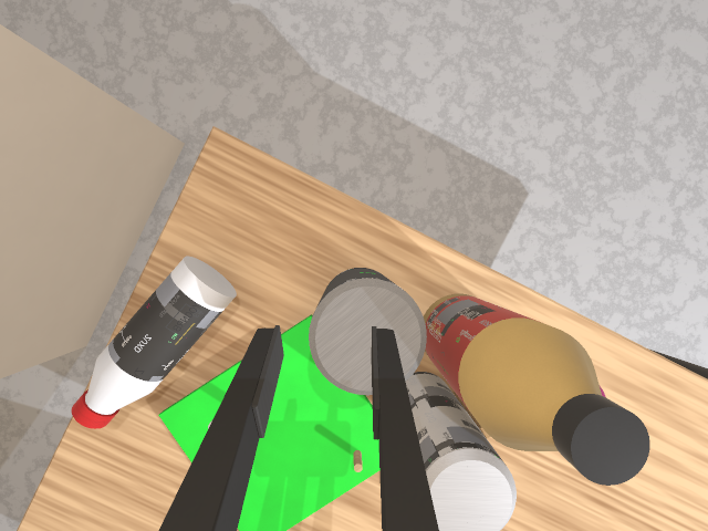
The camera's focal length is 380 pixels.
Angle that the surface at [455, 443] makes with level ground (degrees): 90
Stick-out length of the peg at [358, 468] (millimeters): 21
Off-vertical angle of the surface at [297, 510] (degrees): 90
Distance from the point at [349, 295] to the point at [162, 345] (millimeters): 164
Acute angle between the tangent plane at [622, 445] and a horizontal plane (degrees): 0
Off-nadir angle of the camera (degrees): 3
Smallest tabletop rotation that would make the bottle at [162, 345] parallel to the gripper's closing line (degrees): 49
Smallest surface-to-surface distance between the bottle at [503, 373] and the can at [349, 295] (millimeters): 23
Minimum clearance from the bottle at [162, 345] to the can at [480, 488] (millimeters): 155
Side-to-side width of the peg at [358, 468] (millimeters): 7
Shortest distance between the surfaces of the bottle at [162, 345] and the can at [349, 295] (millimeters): 68
